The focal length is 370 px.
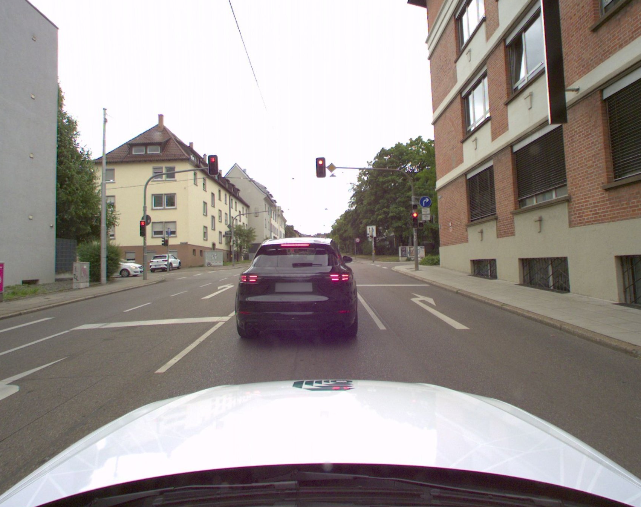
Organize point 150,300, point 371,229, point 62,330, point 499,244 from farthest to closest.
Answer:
1. point 371,229
2. point 499,244
3. point 150,300
4. point 62,330

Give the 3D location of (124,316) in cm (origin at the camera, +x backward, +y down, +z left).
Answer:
(-885, 149, 474)

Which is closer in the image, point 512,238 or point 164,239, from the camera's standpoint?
point 512,238

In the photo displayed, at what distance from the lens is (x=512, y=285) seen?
11507mm

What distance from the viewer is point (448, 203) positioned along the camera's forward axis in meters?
18.4

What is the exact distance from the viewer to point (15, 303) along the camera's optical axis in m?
11.4

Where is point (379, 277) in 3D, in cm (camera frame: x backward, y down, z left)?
(-1718, 109, -271)

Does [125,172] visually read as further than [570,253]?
Yes

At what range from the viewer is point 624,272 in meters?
7.98

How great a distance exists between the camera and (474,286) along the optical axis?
11726 mm

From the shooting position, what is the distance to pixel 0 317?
941 cm

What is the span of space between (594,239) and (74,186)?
22.3m

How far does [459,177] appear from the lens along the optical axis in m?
16.7

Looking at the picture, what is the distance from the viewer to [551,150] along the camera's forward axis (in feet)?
33.9

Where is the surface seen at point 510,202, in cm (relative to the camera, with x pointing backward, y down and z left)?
(-1235, -171, -641)

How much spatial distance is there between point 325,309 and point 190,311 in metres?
4.89

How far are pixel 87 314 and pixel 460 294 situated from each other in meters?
10.4

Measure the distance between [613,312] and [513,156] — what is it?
22.1 feet

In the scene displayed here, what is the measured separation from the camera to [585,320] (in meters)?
6.59

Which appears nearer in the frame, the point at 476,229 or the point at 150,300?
the point at 150,300

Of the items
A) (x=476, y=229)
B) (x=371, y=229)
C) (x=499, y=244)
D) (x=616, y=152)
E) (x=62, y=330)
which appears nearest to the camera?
(x=62, y=330)

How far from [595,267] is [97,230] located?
23.0 m

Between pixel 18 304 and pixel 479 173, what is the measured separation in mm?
17948
